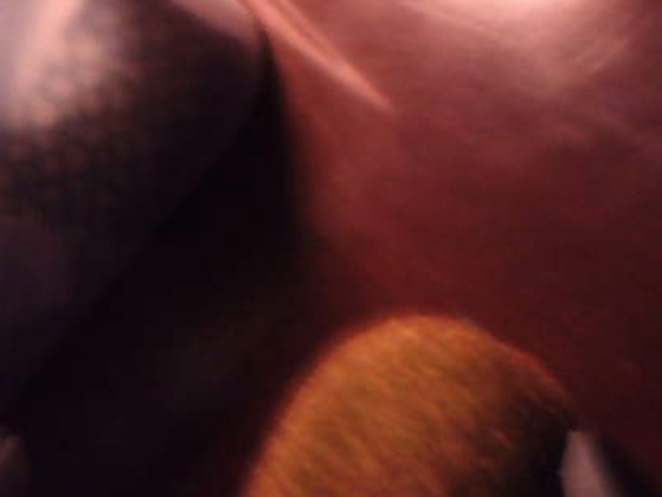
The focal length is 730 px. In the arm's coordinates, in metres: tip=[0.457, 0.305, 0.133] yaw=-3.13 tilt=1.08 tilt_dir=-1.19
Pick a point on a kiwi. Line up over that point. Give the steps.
Kiwi: pixel (402, 430)
Spot straight below the gripper: (388, 447)
Error right in the picture ≈ 0.002 m
Error up in the picture ≈ 0.003 m
Picture right, in the arm's axes = (cos(yaw), sin(yaw)) = (cos(-3.13), sin(-3.13)) = (-1.000, -0.012)
Picture up, in the arm's axes = (-sin(yaw), cos(yaw)) = (0.012, -1.000)
Move = error right × picture right + error up × picture up = 0.002 × (-1.000, -0.012) + 0.003 × (0.012, -1.000) = (-0.002, -0.003) m
Goal = tip + move = (0.457, 0.305) + (-0.002, -0.003) = (0.455, 0.302) m
Length of the move = √((-0.002)² + (-0.003)²) = 0.004 m
Lined up before the move (within 0.02 m)? 0.004 < 0.02, so yes
